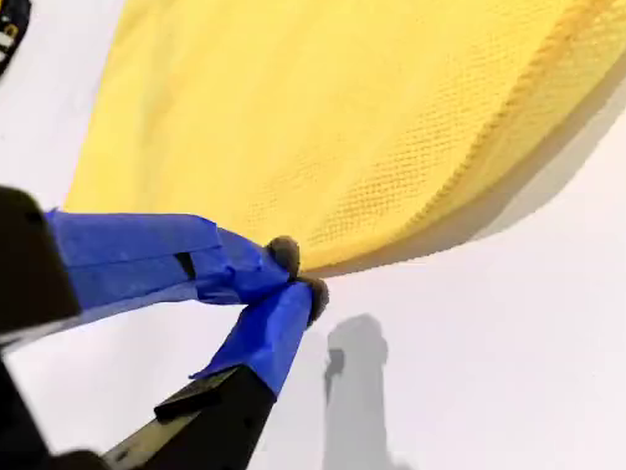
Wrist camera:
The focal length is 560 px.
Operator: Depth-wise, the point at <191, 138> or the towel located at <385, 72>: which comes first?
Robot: towel located at <385, 72>
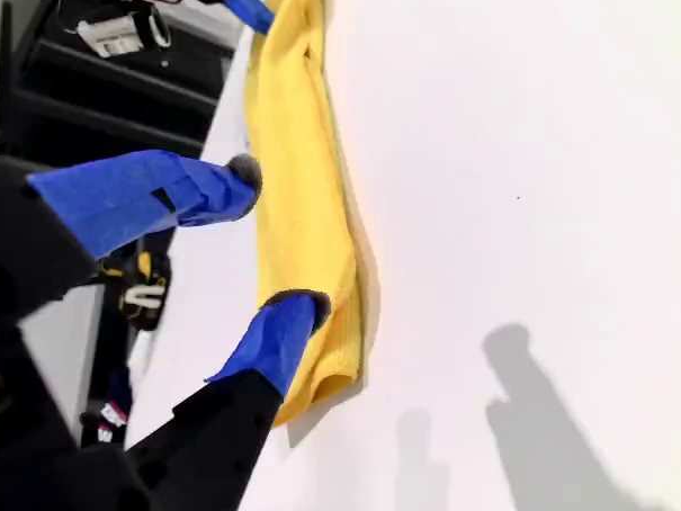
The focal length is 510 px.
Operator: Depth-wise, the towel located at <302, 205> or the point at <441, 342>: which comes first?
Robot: point at <441, 342>
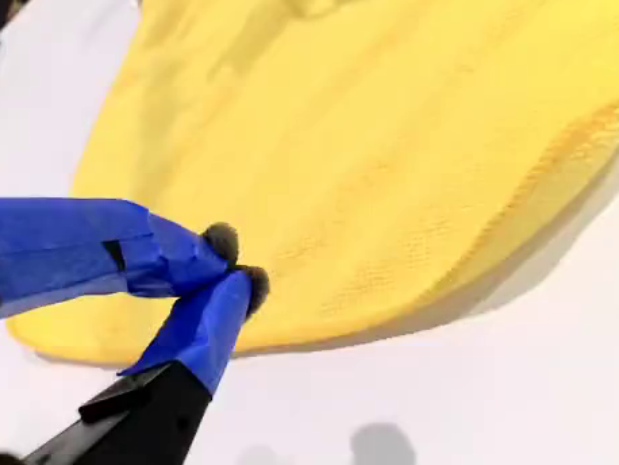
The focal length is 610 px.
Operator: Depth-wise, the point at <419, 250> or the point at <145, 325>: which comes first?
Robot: point at <419, 250>
